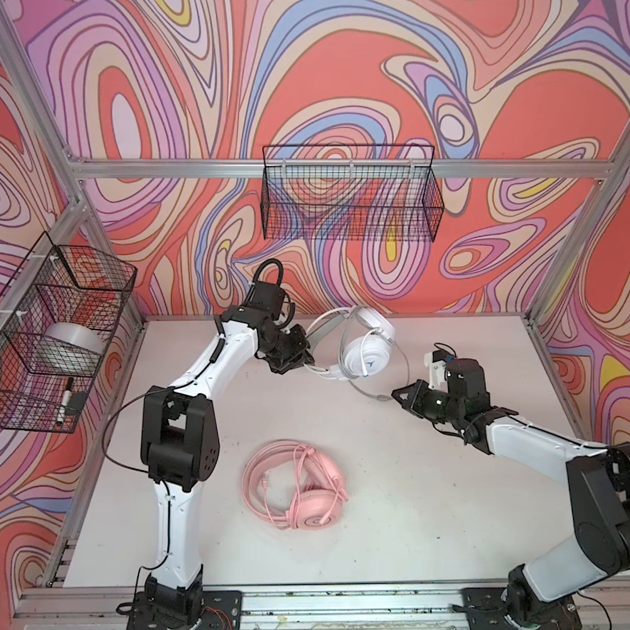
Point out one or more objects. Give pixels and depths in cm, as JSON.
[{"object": "pink headphones", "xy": [321, 499], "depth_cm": 79.4}, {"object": "grey tape roll", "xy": [83, 338], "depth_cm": 75.1}]
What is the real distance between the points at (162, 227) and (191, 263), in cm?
12.0
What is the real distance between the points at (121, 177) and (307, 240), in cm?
46.2
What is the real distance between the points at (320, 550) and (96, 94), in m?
1.01
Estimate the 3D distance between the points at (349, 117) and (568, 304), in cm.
76.3
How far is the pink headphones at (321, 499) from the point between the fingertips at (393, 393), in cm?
28.4
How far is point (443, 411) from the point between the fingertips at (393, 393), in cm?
14.6
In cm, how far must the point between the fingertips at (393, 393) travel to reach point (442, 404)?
14.9
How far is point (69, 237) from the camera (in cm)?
86.6
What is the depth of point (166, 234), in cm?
107.1
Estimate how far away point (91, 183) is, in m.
0.95
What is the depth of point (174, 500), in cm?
58.3
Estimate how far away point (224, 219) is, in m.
1.05
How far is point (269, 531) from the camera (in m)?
0.83
